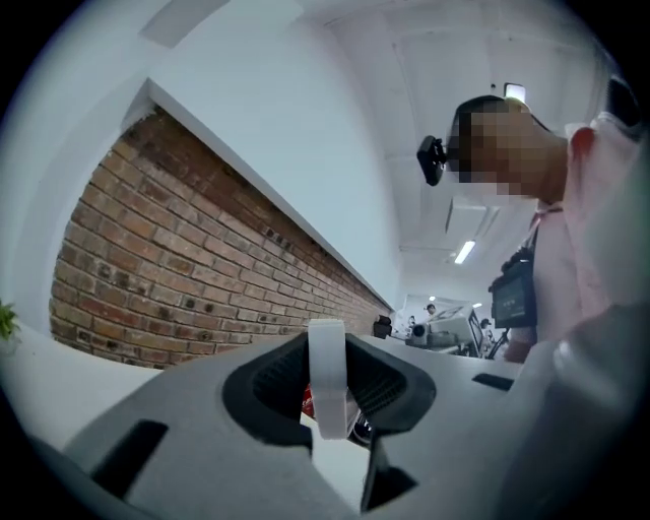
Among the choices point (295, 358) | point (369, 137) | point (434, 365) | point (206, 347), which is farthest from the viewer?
point (369, 137)

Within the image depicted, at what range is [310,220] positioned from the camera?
2.434ft

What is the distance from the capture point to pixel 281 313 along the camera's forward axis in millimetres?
832

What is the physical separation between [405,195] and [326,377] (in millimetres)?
2907

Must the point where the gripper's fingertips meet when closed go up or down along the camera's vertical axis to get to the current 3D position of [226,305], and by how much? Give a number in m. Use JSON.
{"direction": "down", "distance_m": 0.145}

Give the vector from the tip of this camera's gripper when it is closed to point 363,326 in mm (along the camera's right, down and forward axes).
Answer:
(566, 981, 2051)

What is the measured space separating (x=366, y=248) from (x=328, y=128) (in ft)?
3.430

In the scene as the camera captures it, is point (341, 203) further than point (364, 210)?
No

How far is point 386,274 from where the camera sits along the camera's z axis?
241.5 centimetres

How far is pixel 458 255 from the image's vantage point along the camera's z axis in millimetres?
2856

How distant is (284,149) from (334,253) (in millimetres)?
694

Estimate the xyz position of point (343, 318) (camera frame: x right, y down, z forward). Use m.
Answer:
(0.195, 0.631, 1.532)

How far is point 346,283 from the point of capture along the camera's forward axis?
4.918 ft

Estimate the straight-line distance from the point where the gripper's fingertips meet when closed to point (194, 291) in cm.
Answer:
60.4

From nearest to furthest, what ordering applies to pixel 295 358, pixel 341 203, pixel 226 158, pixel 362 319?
pixel 295 358
pixel 226 158
pixel 341 203
pixel 362 319

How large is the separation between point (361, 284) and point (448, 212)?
2.143 meters

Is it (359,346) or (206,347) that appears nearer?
(359,346)

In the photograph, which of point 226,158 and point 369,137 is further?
point 369,137

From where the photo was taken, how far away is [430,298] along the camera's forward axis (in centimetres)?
358.0

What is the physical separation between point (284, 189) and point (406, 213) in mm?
2846

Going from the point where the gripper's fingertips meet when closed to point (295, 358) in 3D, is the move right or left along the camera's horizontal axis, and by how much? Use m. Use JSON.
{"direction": "left", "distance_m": 0.026}

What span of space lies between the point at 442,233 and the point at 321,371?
367.7 cm

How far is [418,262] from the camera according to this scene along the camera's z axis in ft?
12.598

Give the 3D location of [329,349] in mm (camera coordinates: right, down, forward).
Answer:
(3, 60, 91)

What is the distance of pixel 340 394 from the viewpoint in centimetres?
8.5

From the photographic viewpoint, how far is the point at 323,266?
1137 mm

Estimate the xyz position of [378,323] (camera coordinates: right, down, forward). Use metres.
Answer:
(1.026, 1.258, 2.723)
